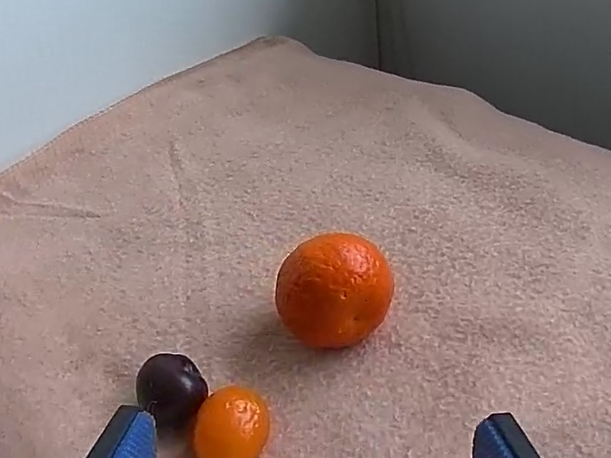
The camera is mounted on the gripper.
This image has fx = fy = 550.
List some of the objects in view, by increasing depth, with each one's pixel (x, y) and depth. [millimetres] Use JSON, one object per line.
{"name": "dark purple grape", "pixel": [170, 387], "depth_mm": 169}
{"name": "large orange fruit", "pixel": [333, 290], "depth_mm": 175}

